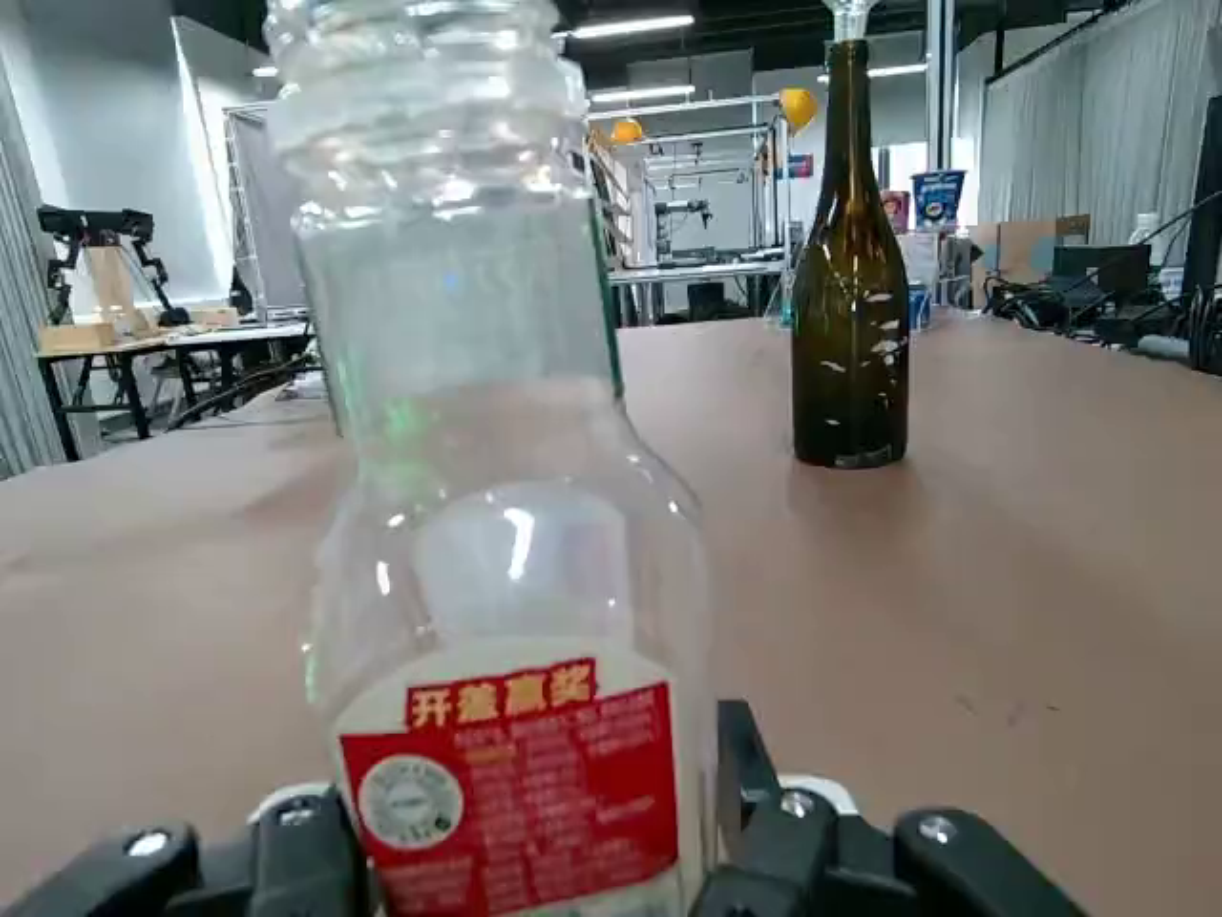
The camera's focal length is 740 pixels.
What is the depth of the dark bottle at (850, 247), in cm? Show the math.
Physical size ≈ 29.2 cm
Opposite edges: (850, 41), (850, 467)
Size in the image = 467 − 41 = 426 px
Depth = focal length × physical size ÷ size in the image = 740 × 29.2 ÷ 426 = 50.7 cm
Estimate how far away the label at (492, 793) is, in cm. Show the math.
Physical size ≈ 4.0 cm
Opposite edges: (357, 815), (672, 764)
Size in the image = √((672 − 357)² + (815 − 764)²) = 319 px
Depth = focal length × physical size ÷ size in the image = 740 × 4.0 ÷ 319 = 9.3 cm
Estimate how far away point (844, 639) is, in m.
0.32
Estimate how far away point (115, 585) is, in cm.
44.1
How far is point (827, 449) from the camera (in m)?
0.55
